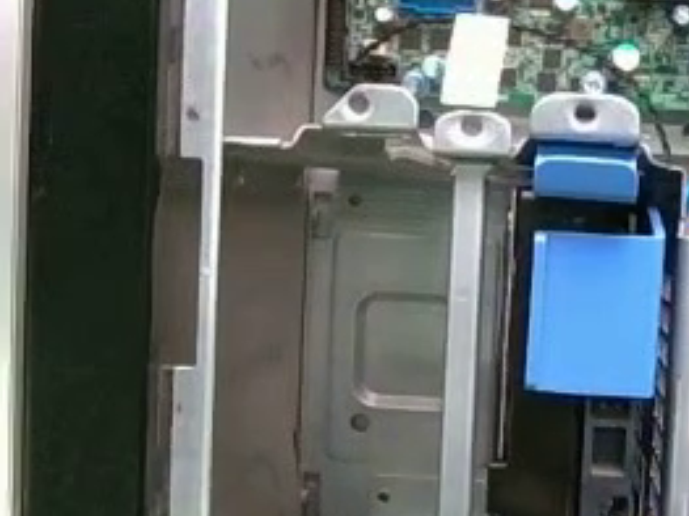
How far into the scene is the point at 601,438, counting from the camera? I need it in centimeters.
17.0 centimeters
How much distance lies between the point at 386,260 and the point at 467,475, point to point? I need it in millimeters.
159 millimeters
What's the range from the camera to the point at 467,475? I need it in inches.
6.7 inches
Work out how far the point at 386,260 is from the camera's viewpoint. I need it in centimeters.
32.6 centimeters
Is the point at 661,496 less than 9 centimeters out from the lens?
No
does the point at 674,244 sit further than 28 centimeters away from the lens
No
